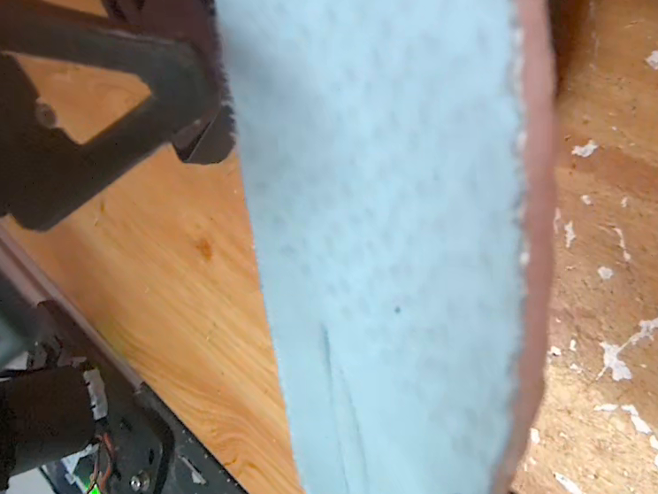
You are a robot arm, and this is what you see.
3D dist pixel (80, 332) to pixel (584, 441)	17.1 inches.
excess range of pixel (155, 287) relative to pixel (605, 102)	10.0 inches.
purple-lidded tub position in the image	Not in view.
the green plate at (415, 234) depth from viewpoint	Not in frame.
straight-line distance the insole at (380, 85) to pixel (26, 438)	18.9 inches.
